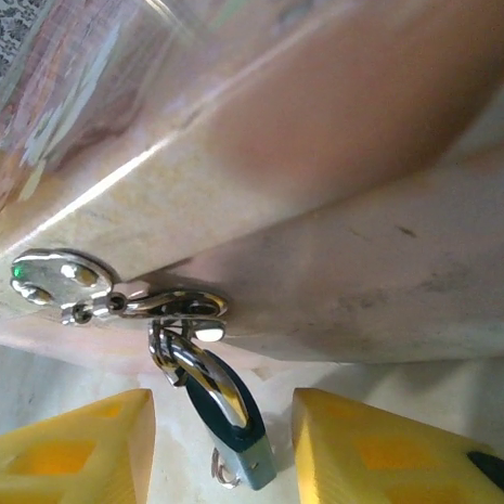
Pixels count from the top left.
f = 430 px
Sorting the image centre and the metal hasp @ 169,305 by x ascending, which comes first, the centre or the object?
Answer:
the object
Suppose the right side of the image were blacked out. Would the metal hasp @ 169,305 be hidden?
Answer:
no
Scrolling through this picture from its lower end, which of the metal hasp @ 169,305 or the padlock @ 238,443 do you come across first?
Answer:
the padlock
